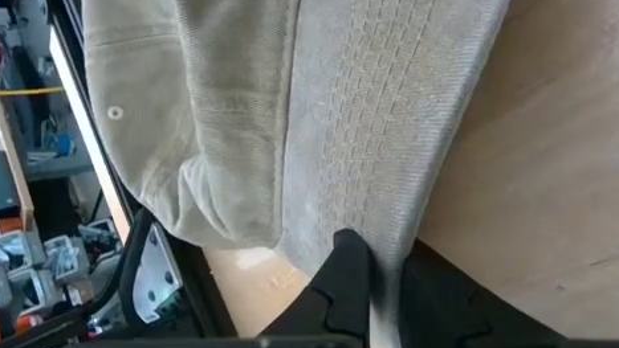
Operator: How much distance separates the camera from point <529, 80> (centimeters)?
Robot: 12.3 cm.
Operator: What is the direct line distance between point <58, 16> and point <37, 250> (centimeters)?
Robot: 168.5 cm.
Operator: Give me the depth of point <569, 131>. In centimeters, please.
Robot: 11.8 cm.
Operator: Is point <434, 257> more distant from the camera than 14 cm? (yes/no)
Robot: No.
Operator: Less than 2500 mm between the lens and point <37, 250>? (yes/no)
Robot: Yes.
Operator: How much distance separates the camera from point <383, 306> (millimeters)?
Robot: 100 mm.
